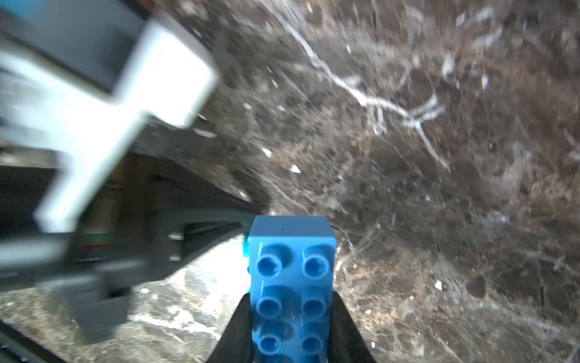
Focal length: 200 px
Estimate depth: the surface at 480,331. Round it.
17 centimeters

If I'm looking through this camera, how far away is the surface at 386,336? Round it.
17 centimeters

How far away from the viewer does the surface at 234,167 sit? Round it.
18 centimeters

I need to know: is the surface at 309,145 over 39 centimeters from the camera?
no

